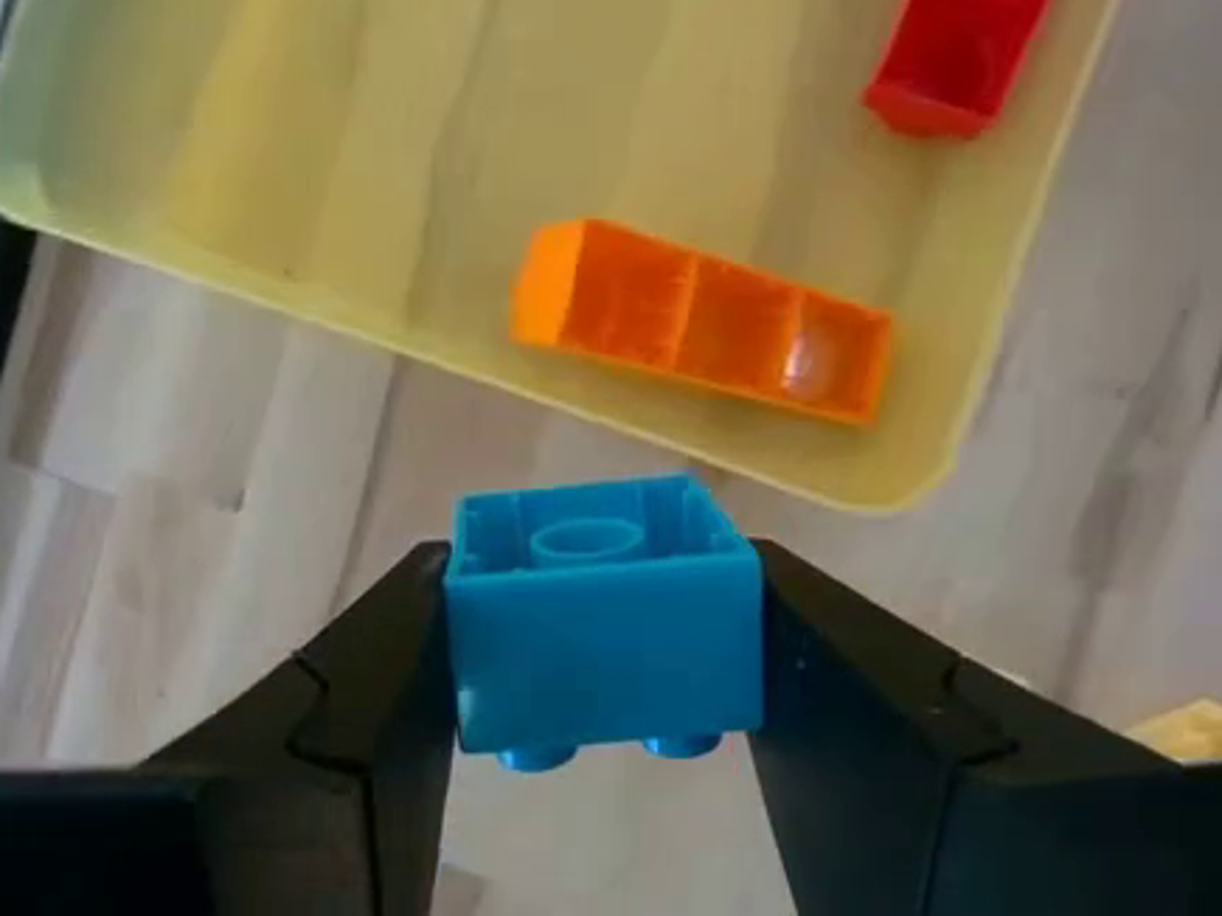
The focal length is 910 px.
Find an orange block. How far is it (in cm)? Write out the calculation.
Location: (703, 321)
Opposite edges: (520, 270), (889, 368)
Apparent size = √((889 − 520)² + (368 − 270)²) = 382 px
Physical size ≈ 9.9 cm
Depth = focal length × physical size / apparent size = 910 × 9.9 / 382 = 23.6 cm
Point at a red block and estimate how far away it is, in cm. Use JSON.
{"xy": [970, 9], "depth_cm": 22.3}
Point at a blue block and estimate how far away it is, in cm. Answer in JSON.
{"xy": [605, 616], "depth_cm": 8.9}
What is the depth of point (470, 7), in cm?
28.3
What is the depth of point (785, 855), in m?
0.088
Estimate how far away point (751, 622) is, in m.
0.090
